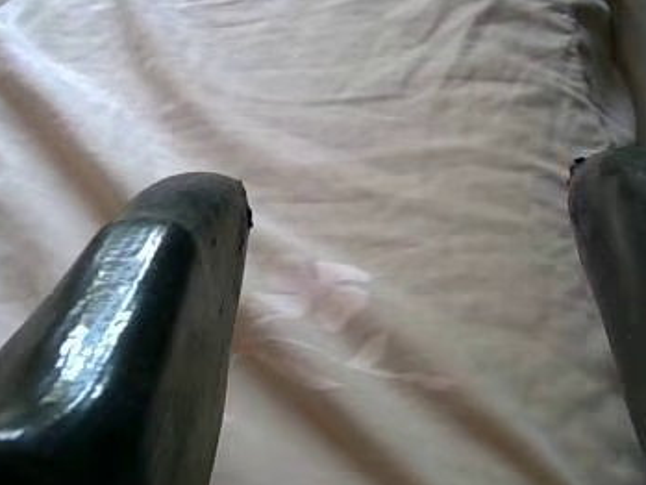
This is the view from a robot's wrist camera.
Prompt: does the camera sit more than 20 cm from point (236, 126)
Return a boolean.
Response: True

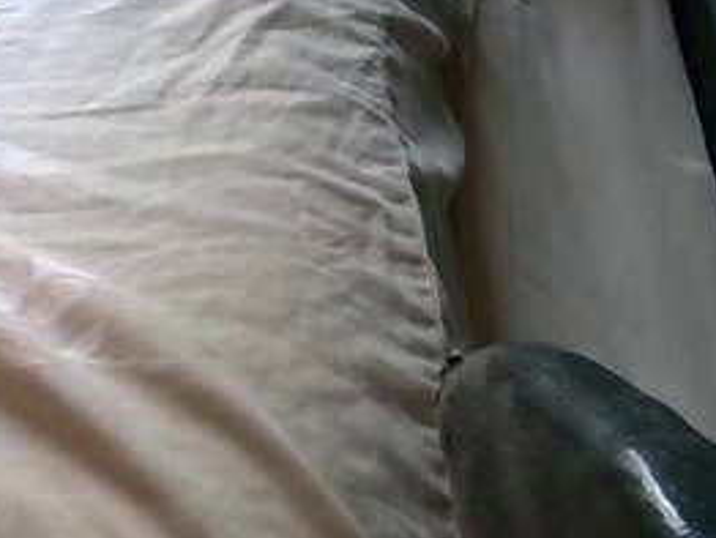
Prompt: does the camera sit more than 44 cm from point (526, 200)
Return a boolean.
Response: True

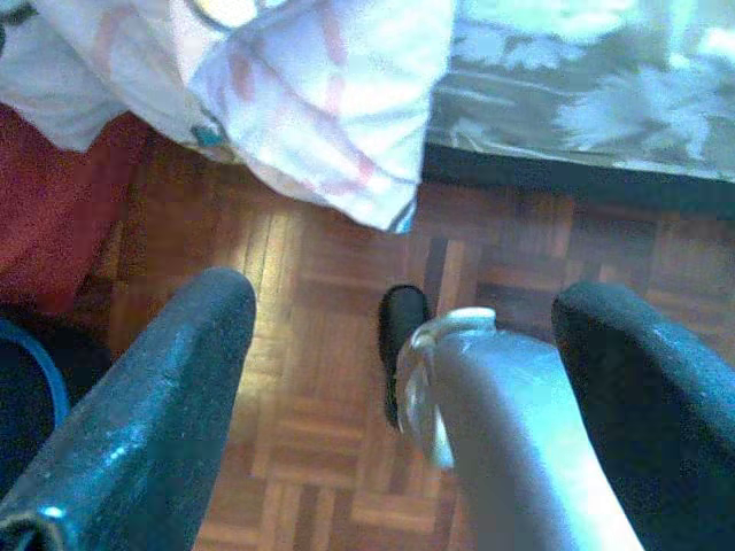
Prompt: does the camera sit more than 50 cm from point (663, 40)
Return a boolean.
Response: False

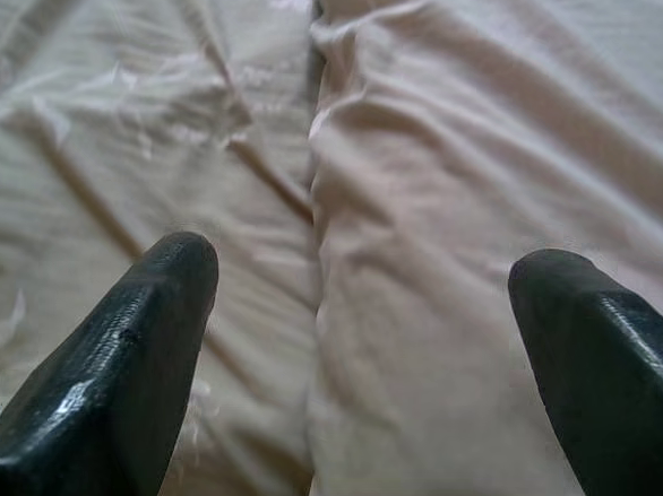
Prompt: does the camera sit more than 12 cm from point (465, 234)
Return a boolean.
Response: True

